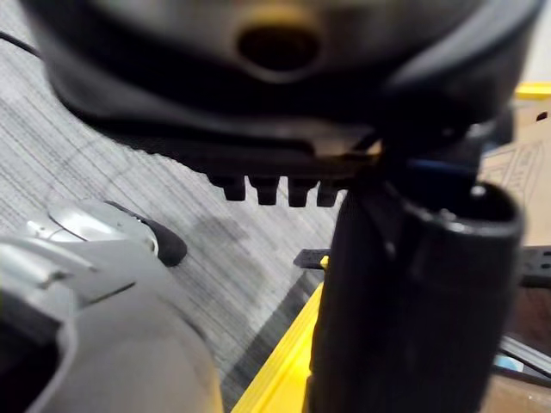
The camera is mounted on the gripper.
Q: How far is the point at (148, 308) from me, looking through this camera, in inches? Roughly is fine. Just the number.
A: 5
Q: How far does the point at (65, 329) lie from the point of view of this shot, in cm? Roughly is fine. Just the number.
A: 8
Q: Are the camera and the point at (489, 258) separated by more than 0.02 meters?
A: yes
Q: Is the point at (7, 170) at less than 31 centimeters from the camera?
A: no
